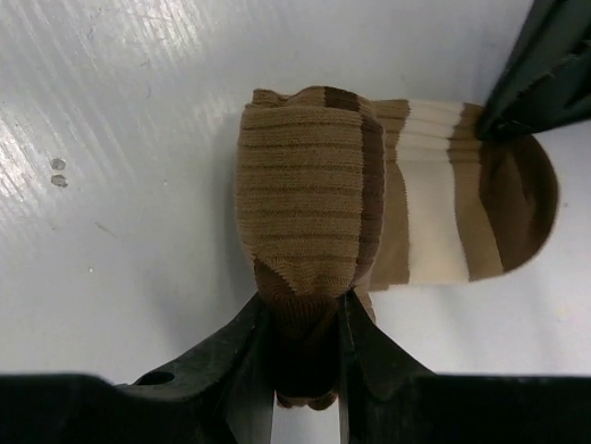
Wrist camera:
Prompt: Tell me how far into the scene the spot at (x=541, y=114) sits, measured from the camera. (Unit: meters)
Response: Roughly 0.165m.

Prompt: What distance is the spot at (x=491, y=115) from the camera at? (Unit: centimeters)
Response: The spot at (x=491, y=115) sits about 17.4cm away.

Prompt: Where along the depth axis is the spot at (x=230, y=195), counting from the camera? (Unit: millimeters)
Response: The camera is 166mm from the spot at (x=230, y=195).

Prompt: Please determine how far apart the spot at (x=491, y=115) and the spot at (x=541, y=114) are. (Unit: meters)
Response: Roughly 0.018m.

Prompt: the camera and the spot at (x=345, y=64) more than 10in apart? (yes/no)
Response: no

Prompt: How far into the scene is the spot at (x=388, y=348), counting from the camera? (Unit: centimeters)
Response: Looks like 8.7cm.

